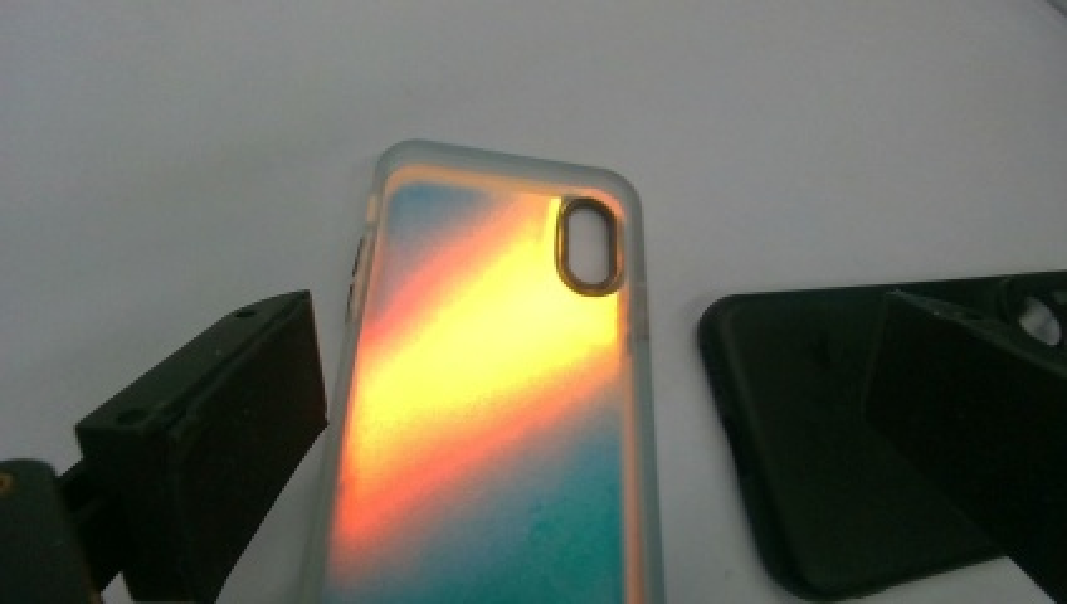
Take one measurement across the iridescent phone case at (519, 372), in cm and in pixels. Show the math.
Physical size ≈ 7.8 cm
Edge pixels: (343, 372), (648, 372)
Size in the image = 648 - 343 = 305 px
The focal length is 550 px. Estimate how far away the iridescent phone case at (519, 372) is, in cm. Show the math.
Distance from the camera = focal length · physical size / size in the image = 550 · 7.8 / 305 = 14.1 cm
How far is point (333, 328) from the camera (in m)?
0.134
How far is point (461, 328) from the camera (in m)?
0.141
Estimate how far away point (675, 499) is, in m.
0.135
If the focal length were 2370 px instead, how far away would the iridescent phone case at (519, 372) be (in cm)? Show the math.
Distance from the camera = focal length · physical size / size in the image = 2370 · 7.8 / 305 = 60.6 cm
